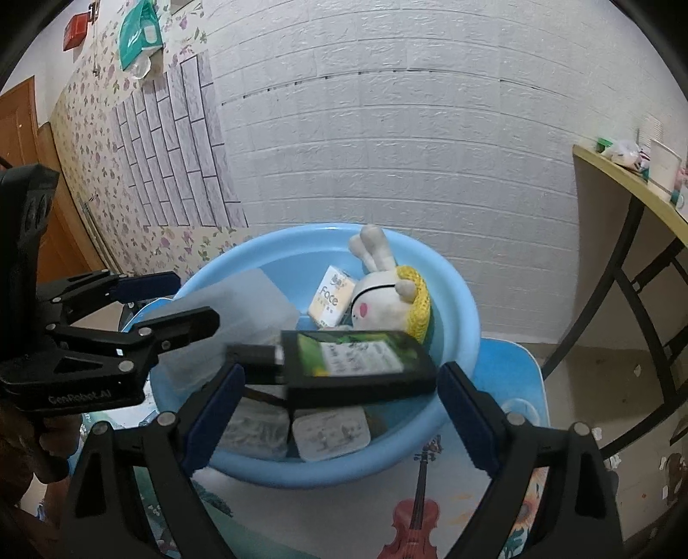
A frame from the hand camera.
Query: For this image, determine the depth of the point at (453, 442). [inches] Use a full sentence.
Result: From the viewpoint of this photo, the point at (453, 442) is 7.1 inches away.
Query: At what distance from the camera does the point at (295, 466) appear? [inches] Use a full sentence.
Result: The z-distance from the camera to the point at (295, 466) is 4.1 inches.
Query: The point at (215, 363) further away than the point at (432, 226)? Write 1 for yes and 0 for no.
Result: 0
